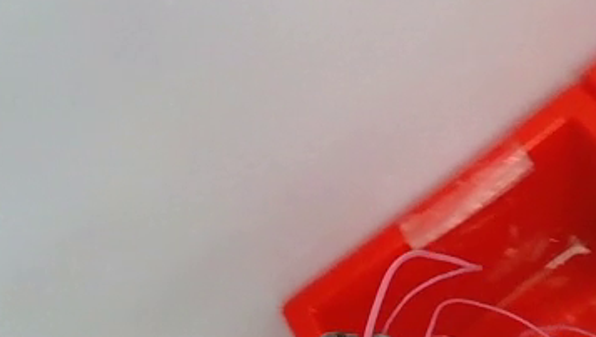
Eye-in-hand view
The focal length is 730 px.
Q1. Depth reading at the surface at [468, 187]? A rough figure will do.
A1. 22 centimeters.

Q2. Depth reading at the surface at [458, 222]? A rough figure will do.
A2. 22 centimeters.

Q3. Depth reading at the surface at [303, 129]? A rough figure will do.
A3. 19 centimeters.

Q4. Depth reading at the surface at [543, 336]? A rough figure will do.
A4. 26 centimeters.

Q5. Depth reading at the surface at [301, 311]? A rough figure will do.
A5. 23 centimeters.

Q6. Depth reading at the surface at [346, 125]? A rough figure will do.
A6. 20 centimeters.

